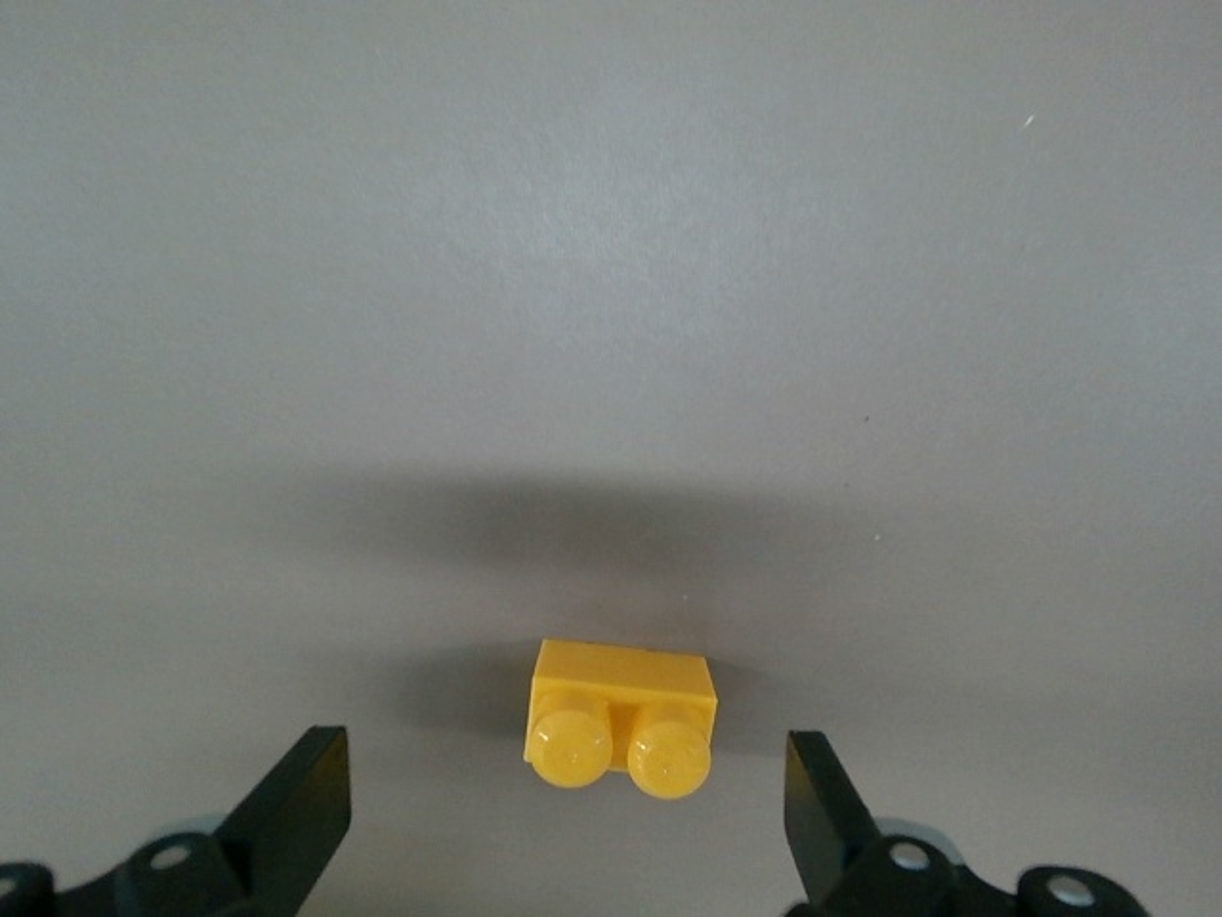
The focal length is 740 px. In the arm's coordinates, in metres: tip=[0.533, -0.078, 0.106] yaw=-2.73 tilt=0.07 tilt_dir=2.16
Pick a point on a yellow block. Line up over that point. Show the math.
Yellow block: pixel (621, 713)
Going straight down, the gripper lands at: (585, 581)
Offset right in the image ~ 0.012 m
Offset up in the image ~ -0.037 m
Image right, in the arm's axes = (cos(yaw), sin(yaw)) = (cos(-2.73), sin(-2.73)) = (-0.916, -0.400)
Image up, in the arm's axes = (-sin(yaw), cos(yaw)) = (0.400, -0.916)
Move = offset right * image right + offset up * image up = 0.012 * (-0.916, -0.400) + (-0.037) * (0.400, -0.916) = (-0.026, 0.029) m
New position = tip + move = (0.533, -0.078) + (-0.026, 0.029) = (0.507, -0.049) m
Distance to move = sqrt((-0.026)**2 + 0.029**2) = 0.039 m
Lined up to begin with (within 0.02 m)? 0.039 >= 0.02, so no
